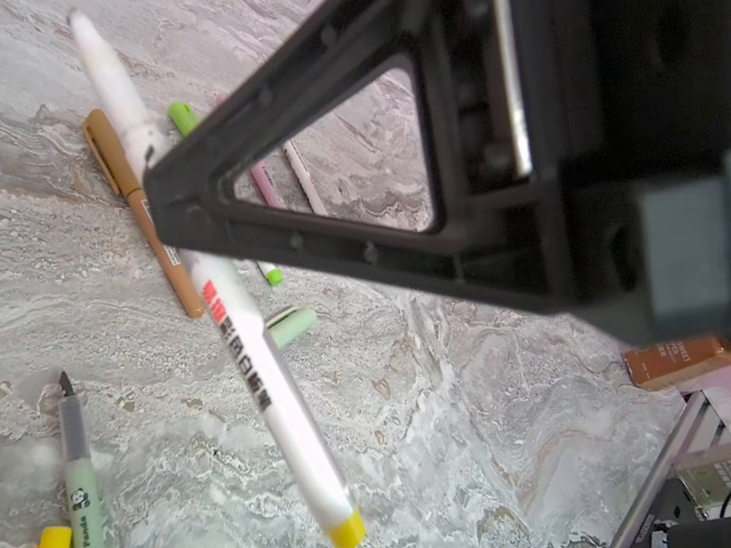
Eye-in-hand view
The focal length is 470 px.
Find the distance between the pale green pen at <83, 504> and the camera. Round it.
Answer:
The pale green pen at <83, 504> sits about 0.17 m away.
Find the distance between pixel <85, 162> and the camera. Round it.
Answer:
Pixel <85, 162> sits about 0.27 m away.
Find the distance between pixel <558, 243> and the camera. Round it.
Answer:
Pixel <558, 243> sits about 0.08 m away.
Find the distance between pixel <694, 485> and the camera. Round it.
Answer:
Pixel <694, 485> sits about 0.51 m away.
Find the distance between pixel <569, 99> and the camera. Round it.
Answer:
Pixel <569, 99> sits about 0.08 m away.
